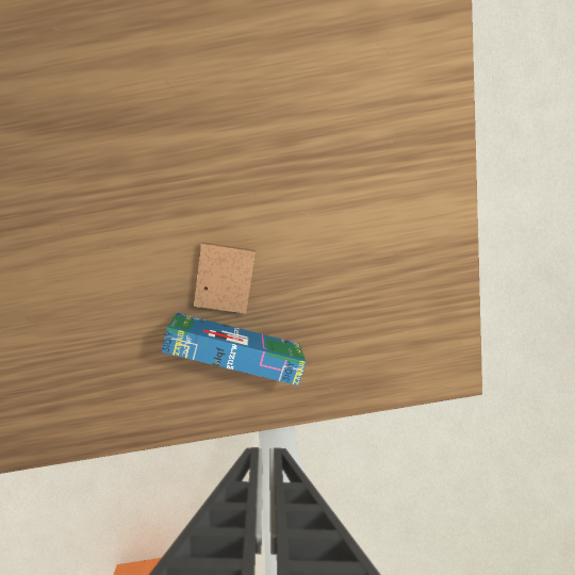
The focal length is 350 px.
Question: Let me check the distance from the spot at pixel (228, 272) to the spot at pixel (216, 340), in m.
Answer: About 0.073 meters.

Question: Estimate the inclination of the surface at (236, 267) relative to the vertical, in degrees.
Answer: About 90 degrees.

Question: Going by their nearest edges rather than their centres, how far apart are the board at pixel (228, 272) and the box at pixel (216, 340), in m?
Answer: About 0.016 meters.

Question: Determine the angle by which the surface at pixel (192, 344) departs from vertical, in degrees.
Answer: About 90 degrees.

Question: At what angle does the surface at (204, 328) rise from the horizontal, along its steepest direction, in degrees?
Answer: About 90 degrees.

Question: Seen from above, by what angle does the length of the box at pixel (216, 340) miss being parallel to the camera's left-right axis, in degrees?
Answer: About 17 degrees.

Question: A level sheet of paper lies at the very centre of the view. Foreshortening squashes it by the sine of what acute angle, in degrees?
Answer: About 76 degrees.

